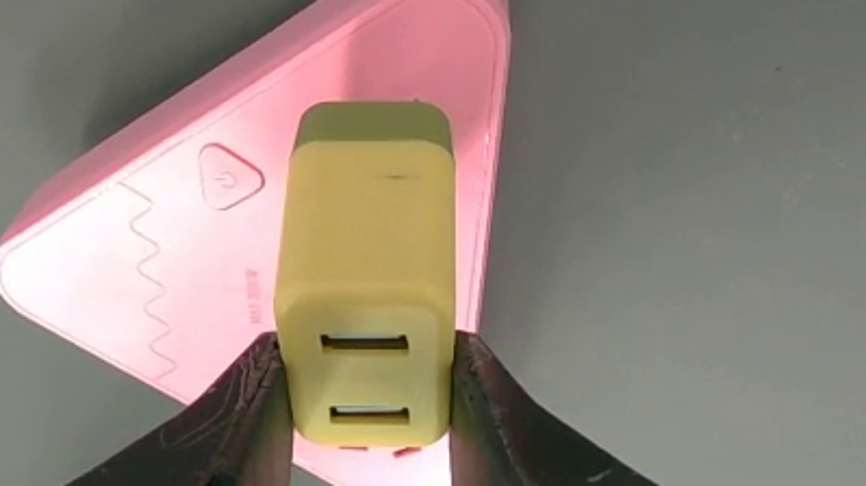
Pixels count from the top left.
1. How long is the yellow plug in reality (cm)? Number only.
5.7
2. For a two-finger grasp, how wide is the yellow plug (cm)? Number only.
2.6
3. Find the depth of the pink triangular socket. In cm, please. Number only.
18.9
